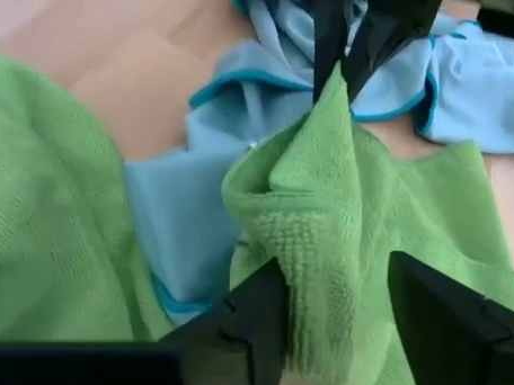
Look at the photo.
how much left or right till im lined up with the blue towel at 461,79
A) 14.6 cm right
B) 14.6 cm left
A
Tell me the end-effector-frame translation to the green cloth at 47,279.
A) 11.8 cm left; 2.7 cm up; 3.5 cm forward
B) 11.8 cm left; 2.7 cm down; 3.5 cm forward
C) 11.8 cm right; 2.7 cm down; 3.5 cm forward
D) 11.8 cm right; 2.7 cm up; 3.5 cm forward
B
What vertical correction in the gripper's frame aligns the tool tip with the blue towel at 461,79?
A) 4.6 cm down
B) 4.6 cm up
B
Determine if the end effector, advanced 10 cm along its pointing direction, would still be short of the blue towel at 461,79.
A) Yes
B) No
A
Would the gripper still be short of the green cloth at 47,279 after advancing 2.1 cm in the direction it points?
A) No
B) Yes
B
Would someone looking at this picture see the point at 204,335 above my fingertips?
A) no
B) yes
A
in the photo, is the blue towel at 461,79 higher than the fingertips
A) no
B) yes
B
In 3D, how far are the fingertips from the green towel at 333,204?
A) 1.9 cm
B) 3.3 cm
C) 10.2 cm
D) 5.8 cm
A
